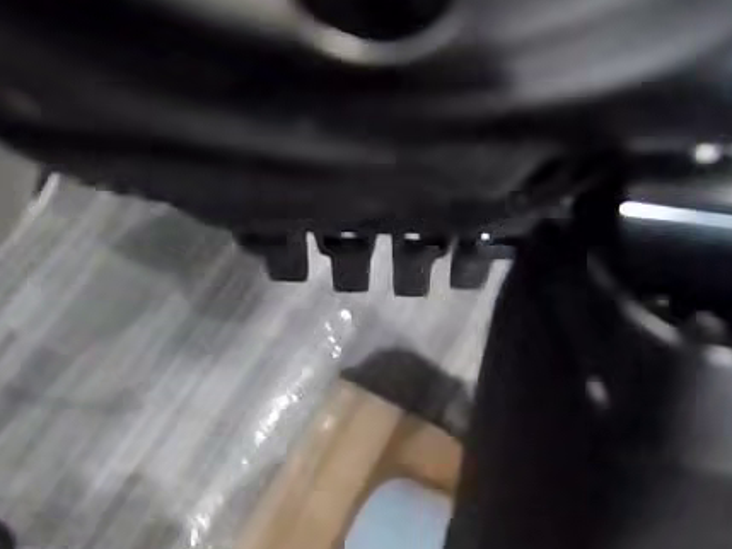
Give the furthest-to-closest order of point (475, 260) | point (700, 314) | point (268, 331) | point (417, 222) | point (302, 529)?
point (268, 331), point (302, 529), point (475, 260), point (417, 222), point (700, 314)

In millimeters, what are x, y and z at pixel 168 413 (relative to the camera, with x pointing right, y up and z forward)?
(-242, -171, 630)

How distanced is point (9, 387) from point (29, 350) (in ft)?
0.15

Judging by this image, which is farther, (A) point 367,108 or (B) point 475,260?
(B) point 475,260

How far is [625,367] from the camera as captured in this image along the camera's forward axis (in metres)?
0.05

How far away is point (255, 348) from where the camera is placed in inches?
26.21

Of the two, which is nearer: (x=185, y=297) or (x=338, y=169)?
(x=338, y=169)

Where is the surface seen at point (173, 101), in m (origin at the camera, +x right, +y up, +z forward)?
(-0.019, 0.017, 0.053)

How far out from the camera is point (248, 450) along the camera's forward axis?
26.32 inches

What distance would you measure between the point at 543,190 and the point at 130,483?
68.9cm

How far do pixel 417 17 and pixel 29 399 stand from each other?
2.180 ft

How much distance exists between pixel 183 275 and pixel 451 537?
0.60 meters

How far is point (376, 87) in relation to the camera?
0.05 metres

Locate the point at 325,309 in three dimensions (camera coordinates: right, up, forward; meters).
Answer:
(-0.056, -0.049, 0.701)

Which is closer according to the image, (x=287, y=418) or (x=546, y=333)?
(x=546, y=333)

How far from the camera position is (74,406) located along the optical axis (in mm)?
589

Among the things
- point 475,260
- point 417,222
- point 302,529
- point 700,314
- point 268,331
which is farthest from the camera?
point 268,331

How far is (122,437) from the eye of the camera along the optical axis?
2.003 feet

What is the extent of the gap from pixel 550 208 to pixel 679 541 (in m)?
0.04

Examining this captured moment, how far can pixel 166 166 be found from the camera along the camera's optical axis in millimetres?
62

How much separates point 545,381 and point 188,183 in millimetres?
49

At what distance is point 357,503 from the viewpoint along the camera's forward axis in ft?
1.55

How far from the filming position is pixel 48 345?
0.58 metres
